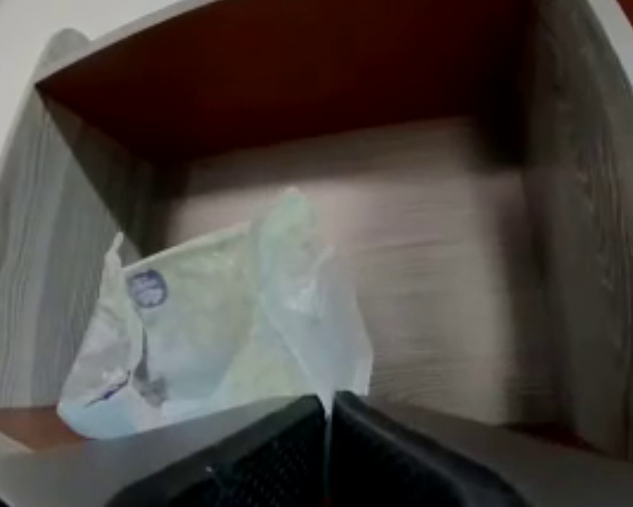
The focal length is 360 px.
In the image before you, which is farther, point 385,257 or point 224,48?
point 385,257

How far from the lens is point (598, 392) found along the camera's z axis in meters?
0.128

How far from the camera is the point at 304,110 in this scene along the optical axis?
9.22 inches

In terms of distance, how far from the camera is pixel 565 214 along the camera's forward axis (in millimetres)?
156

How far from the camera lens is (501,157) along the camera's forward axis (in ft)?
0.728

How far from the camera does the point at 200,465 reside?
2.42 inches

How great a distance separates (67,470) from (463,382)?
0.664 ft

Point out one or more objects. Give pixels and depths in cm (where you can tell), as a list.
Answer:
- shelf (603, 200): 11.4 cm
- pack (197, 316)

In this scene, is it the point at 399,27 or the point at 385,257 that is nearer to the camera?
the point at 399,27

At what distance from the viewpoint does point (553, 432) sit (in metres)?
0.167

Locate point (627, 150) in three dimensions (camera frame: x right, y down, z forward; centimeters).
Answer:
(10.2, -3.1, 9.2)

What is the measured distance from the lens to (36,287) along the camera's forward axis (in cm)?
20.0

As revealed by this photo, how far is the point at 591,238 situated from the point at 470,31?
121 mm

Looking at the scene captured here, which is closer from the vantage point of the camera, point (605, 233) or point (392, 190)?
point (605, 233)

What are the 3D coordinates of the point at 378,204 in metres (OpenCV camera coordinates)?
(0.042, -0.033, 0.242)

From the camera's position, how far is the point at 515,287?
20.3 centimetres

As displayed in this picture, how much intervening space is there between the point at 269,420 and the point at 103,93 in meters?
0.233

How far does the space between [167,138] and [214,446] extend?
0.839ft
